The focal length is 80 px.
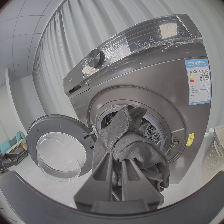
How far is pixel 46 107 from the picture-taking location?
245.1 centimetres

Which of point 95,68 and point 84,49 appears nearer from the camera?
point 95,68

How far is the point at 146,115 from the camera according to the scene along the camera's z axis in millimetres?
224

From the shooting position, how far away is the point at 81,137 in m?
0.380

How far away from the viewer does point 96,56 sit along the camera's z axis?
0.649 feet

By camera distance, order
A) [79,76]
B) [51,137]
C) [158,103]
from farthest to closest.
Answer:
[51,137], [79,76], [158,103]

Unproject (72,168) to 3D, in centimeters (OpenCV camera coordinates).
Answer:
(-26.2, 37.1, 39.5)

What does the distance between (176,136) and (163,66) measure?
0.727 feet

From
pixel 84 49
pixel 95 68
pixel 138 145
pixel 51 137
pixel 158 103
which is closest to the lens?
pixel 138 145

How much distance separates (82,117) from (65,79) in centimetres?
22.9

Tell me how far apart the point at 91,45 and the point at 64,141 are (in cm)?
99.5

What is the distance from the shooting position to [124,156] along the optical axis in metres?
0.069

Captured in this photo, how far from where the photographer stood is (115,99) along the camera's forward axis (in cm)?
26.3

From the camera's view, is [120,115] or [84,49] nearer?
[120,115]

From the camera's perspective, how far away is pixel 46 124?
30.7 cm

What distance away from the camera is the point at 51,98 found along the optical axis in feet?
6.130

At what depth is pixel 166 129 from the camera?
0.211 metres

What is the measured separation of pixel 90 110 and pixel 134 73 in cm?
26.7

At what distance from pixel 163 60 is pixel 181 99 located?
105 mm

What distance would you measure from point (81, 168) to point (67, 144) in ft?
0.674

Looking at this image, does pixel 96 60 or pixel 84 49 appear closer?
pixel 96 60

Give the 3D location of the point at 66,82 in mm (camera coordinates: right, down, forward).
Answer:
(-249, -162, 360)

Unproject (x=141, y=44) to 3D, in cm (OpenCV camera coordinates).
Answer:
(6.7, -16.0, 13.3)
